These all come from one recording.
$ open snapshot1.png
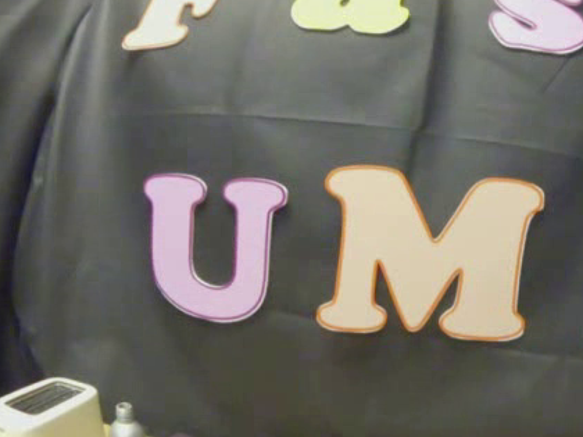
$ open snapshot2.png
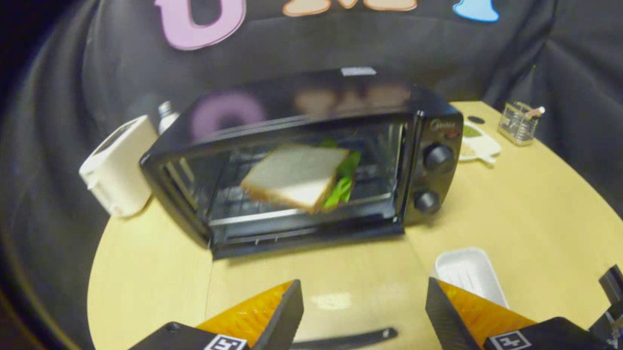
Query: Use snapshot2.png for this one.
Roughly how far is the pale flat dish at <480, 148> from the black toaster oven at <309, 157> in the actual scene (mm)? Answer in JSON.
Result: {"estimate_mm": 390}
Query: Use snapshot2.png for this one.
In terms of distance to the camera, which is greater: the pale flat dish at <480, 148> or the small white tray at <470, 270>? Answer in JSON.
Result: {"estimate": "pale flat dish"}
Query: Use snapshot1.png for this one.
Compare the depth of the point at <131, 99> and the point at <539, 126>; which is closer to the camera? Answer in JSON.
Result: {"estimate": "point at <539, 126>"}
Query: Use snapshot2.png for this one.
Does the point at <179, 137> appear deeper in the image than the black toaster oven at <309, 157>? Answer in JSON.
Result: {"estimate": false}
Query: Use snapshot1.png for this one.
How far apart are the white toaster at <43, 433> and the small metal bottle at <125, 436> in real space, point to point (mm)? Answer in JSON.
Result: {"estimate_mm": 141}
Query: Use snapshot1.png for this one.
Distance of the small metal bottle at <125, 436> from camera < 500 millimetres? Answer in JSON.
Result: {"estimate": false}
